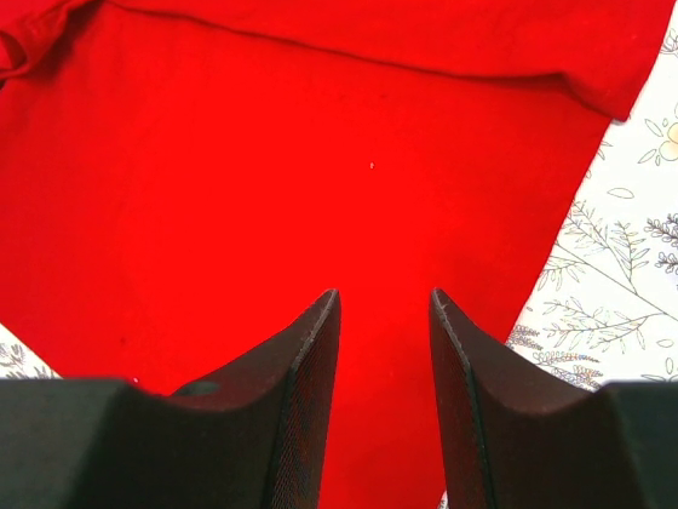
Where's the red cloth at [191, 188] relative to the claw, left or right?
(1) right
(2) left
2
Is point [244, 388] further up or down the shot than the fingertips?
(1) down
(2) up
1
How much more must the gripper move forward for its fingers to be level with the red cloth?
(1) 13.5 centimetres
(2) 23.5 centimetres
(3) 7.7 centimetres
1
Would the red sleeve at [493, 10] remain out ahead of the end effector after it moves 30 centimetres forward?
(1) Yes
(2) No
2
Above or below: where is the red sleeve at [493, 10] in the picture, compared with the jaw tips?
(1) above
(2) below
1
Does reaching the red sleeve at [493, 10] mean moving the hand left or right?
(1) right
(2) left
1
